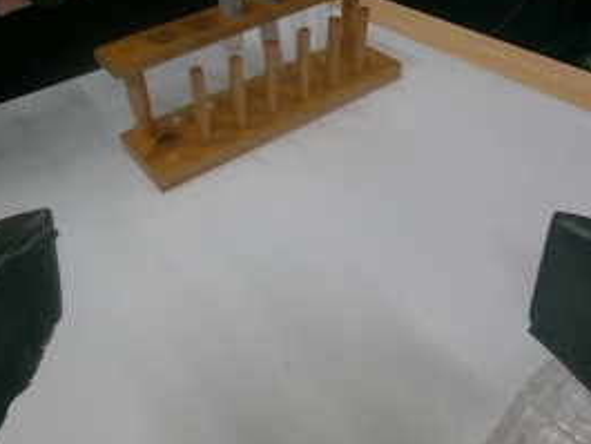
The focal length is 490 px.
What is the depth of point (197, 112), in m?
0.337
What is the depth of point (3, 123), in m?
0.426
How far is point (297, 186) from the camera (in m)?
0.336
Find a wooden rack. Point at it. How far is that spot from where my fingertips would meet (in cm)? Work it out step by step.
Where the fingertips would meet: pixel (282, 228), depth ≈ 11.2 cm
Wooden rack: pixel (183, 141), depth ≈ 36.0 cm
Forward = object depth − fingertip depth = 36.0 − 11.2 = 24.8 cm
Right of the fingertips ≈ -5.4 cm
Down from the fingertips ≈ -5.0 cm
Straight-line distance = √(forward² + right² + down²) = √(24.8² + (-5.4)² + (-5.0)²) = 25.9 cm
